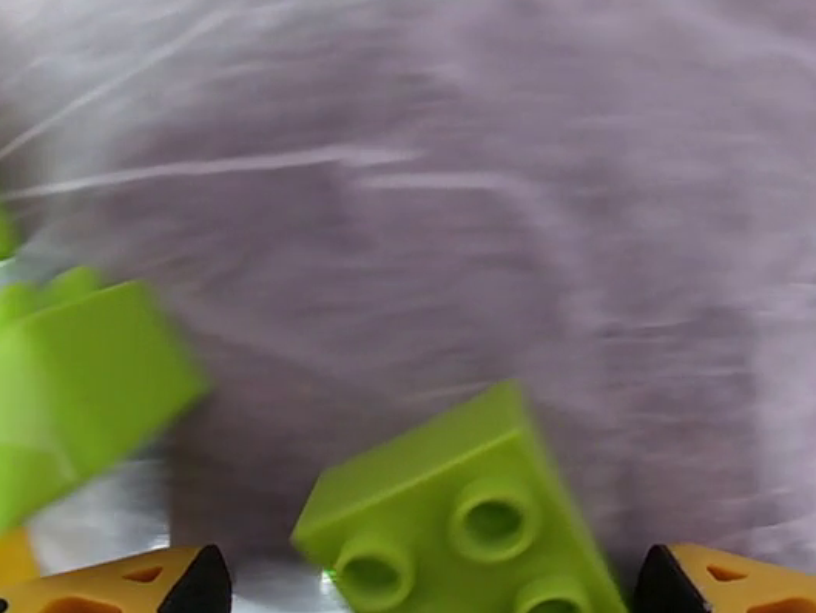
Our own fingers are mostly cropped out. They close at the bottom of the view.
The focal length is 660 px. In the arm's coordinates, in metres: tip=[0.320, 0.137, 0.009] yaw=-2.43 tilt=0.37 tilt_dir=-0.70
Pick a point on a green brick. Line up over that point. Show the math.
Green brick: at (451, 536)
Going straight down, the gripper lands at: (442, 582)
Error right in the picture ≈ 0.001 m
Error up in the picture ≈ 0.020 m
Picture right, in the arm's axes = (cos(yaw), sin(yaw)) = (cos(-2.43), sin(-2.43)) = (-0.757, -0.653)
Picture up, in the arm's axes = (-sin(yaw), cos(yaw)) = (0.653, -0.757)
Move = error right * picture right + error up * picture up = 0.001 * (-0.757, -0.653) + 0.020 * (0.653, -0.757) = (0.012, -0.016) m
New position = tip + move = (0.320, 0.137) + (0.012, -0.016) = (0.332, 0.121) m
Length of the move = sqrt(0.012^2 + (-0.016)^2) = 0.02000 m
Lined up before the move (within 0.02 m)? 0.02000 >= 0.02, so no
